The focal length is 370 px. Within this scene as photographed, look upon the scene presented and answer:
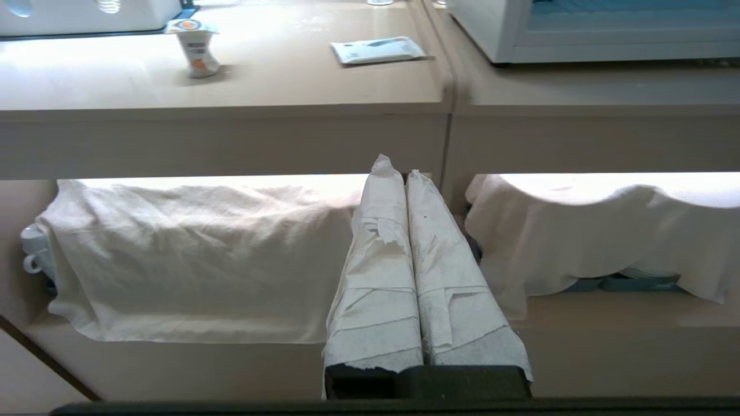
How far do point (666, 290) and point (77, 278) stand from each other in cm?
125.8

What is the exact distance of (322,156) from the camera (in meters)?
0.482

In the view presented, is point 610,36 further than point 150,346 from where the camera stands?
No

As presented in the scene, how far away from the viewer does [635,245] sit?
28.53 inches

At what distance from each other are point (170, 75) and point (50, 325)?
2.128 ft

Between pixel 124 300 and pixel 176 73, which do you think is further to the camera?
pixel 124 300

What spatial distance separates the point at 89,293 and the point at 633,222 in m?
1.097

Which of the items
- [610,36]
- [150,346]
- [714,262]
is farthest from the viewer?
[150,346]

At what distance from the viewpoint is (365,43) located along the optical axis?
0.574m

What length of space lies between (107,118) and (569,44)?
0.574m

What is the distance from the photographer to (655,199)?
68.6 cm

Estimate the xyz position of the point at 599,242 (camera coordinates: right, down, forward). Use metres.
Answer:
(0.441, 0.068, 0.722)

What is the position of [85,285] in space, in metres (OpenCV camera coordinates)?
(-0.595, 0.163, 0.771)

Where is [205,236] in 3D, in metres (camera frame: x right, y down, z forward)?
(-0.331, 0.057, 0.744)

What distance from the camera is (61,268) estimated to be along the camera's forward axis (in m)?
0.757

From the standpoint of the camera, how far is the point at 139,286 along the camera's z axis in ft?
2.557

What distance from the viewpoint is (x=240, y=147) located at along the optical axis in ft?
1.540

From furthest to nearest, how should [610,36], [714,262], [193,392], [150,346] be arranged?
[193,392] → [150,346] → [714,262] → [610,36]

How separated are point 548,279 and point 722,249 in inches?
12.17

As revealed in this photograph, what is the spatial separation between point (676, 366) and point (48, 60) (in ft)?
4.581

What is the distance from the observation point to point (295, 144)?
46.8 cm

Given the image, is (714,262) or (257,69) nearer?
(257,69)

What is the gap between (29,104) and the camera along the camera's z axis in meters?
0.443
